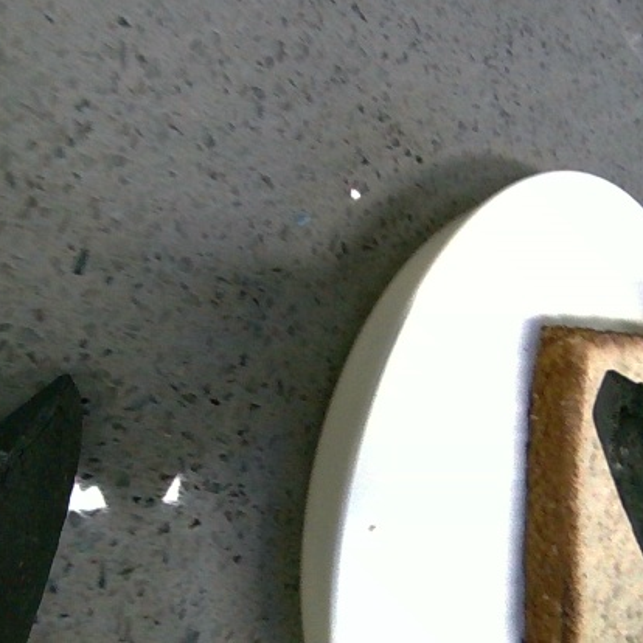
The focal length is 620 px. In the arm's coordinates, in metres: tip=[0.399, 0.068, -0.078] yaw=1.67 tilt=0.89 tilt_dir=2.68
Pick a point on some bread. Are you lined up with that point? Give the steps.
Bread: pixel (592, 589)
Going straight down, the gripper lands at: (254, 391)
Gap right in the picture ≈ 0.102 m
Gap up in the picture ≈ -0.049 m
Picture right, in the arm's axes = (cos(yaw), sin(yaw)) = (cos(1.67), sin(1.67)) = (-0.099, 0.995)
Picture up, in the arm's axes = (-sin(yaw), cos(yaw)) = (-0.995, -0.099)
Move = gap right × picture right + gap up × picture up = 0.102 × (-0.099, 0.995) + (-0.049) × (-0.995, -0.099) = (0.039, 0.106) m
Goal = tip + move = (0.399, 0.068) + (0.039, 0.106) = (0.438, 0.174) m
Distance to move = √(0.039² + 0.106²) = 0.113 m
Lined up (within 0.02 m)? 0.113 ≥ 0.02, so no
